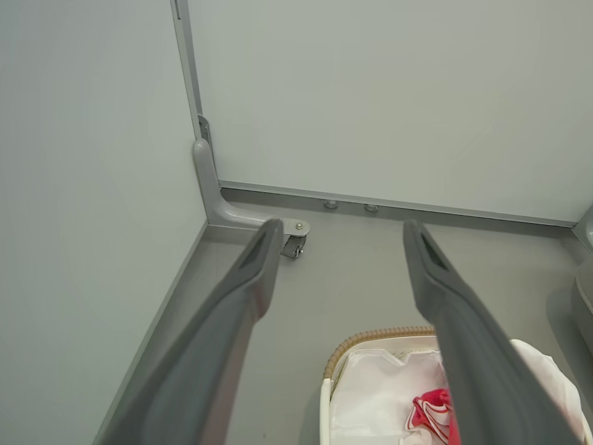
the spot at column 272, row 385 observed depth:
19.3 in.
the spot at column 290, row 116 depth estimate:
23.7 in.
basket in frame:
Yes.
